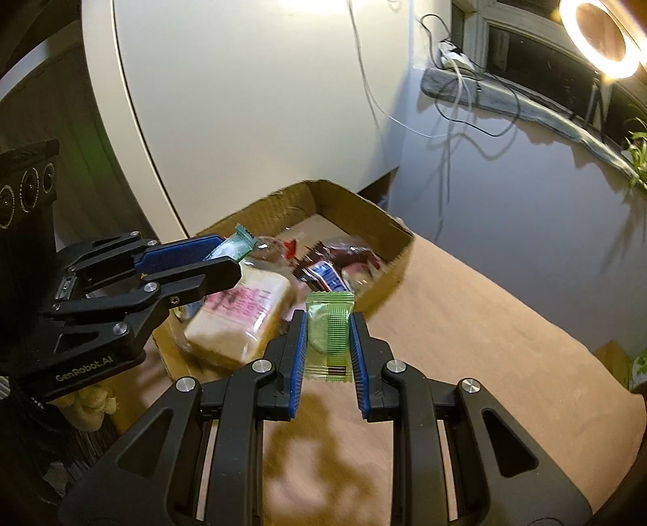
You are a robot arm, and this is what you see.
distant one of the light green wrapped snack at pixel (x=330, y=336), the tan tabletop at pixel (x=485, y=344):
the tan tabletop
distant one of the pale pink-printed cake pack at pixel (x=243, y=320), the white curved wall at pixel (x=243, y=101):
the white curved wall
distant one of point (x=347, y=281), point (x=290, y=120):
point (x=290, y=120)
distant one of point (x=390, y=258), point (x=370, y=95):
point (x=370, y=95)
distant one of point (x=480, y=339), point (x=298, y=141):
point (x=298, y=141)
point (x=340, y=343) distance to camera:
0.112 m
